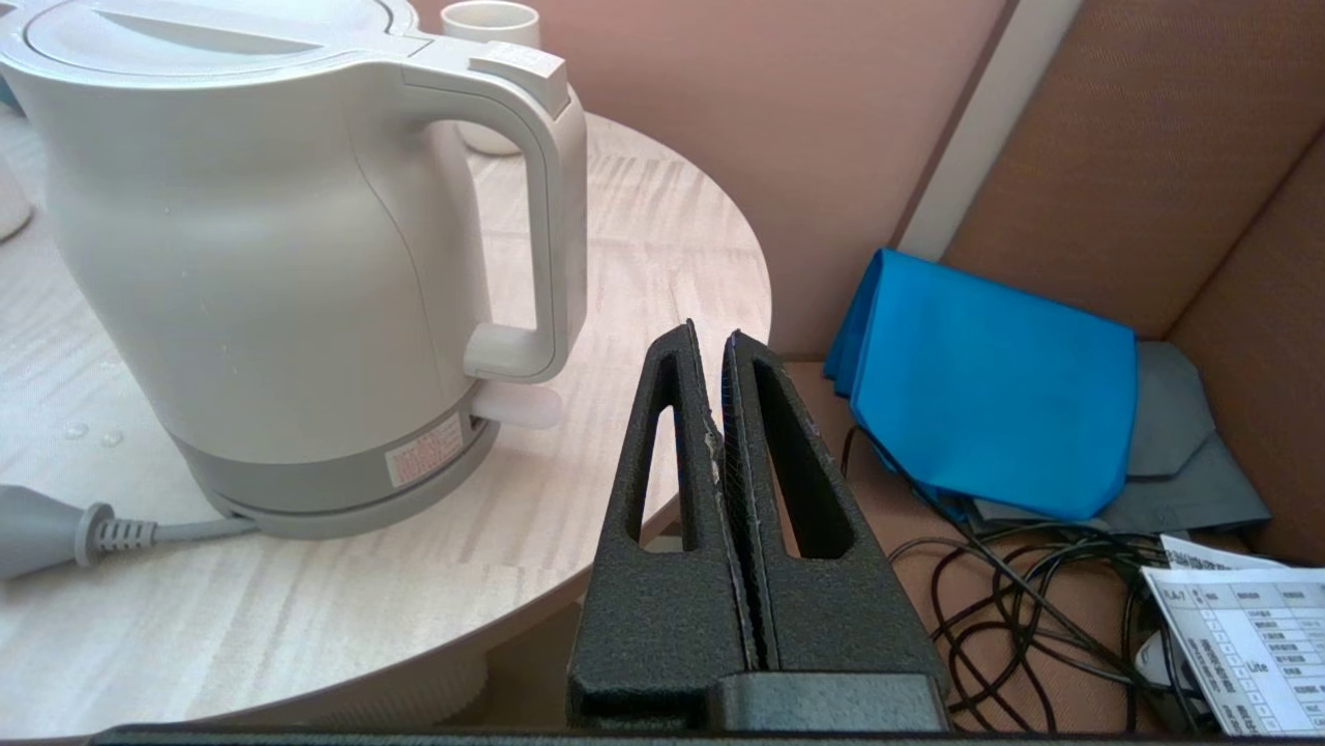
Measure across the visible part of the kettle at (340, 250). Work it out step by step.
Real span ~ 15.5 cm
Opposite edges: (74, 279), (586, 225)
Span in pixels = sqrt((586 - 74)**2 + (279 - 225)**2) = 515 px
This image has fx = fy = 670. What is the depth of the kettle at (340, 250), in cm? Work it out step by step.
Distance from the camera = focal length * real span / span in pixels = 670 * 15.5 / 515 = 20.2 cm
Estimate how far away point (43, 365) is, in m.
0.352
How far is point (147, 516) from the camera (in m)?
0.286
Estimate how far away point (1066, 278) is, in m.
0.736
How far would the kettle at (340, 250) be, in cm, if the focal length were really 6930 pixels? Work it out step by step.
Distance from the camera = focal length * real span / span in pixels = 6930 * 15.5 / 515 = 208.6 cm
